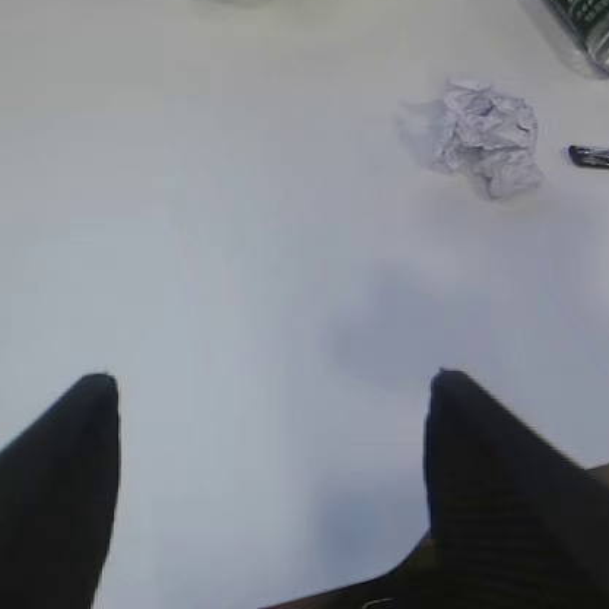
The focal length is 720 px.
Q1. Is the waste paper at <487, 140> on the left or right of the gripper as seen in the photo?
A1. right

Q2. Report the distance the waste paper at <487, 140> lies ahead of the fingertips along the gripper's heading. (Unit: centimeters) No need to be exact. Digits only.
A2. 34

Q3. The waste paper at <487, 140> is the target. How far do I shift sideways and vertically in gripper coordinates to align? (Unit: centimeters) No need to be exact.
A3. 14 to the right and 3 down

